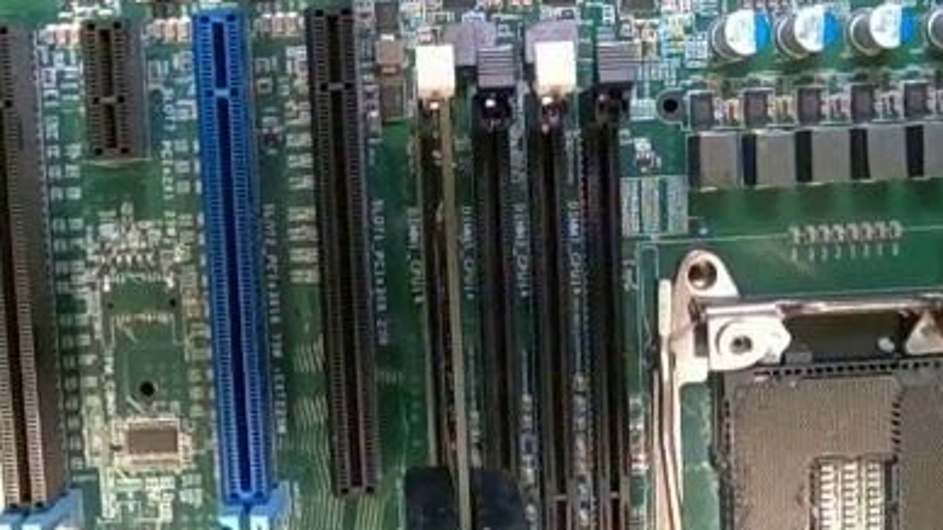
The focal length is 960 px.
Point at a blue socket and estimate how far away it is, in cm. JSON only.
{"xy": [229, 292], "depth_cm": 17.4}
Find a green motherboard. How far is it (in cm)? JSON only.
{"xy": [156, 339], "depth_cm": 18.2}
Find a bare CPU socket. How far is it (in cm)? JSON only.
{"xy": [859, 475], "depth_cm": 18.3}
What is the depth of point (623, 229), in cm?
18.0
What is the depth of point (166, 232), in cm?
18.1
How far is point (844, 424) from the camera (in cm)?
18.2
